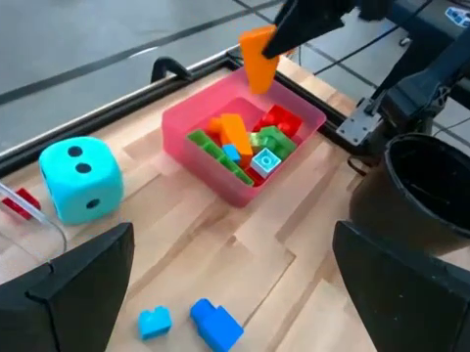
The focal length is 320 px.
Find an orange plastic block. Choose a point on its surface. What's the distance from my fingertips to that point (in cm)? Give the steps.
Where the fingertips would meet: at (236, 234), depth ≈ 11.0 cm
Orange plastic block: at (259, 66), depth ≈ 33.9 cm
Ahead = object depth - fingertip depth = 33.9 - 11.0 = 22.9 cm
Right of the fingertips ≈ 4.6 cm
Down from the fingertips ≈ -13.9 cm
Total distance = √(ahead² + right² + down²) = √(22.9² + 4.6² + (-13.9)²) = 27.2 cm
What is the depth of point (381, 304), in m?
0.082
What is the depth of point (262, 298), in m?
0.405
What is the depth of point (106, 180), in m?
0.371
